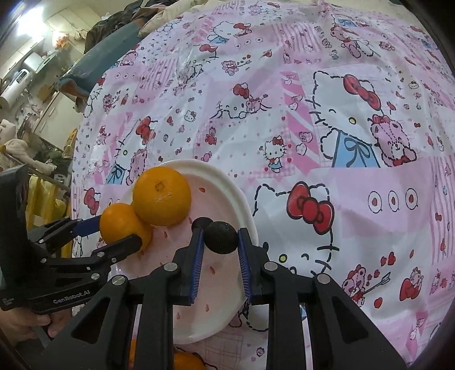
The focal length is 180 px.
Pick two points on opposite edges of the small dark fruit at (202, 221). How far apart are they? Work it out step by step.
Physical span ≈ 2.1 cm
Edge pixels: (191, 228), (210, 218)
Apparent span = sqrt((210 - 191)^2 + (228 - 218)^2) = 21 px
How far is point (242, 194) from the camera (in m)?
0.15
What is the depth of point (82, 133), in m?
0.33
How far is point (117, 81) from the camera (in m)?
0.33
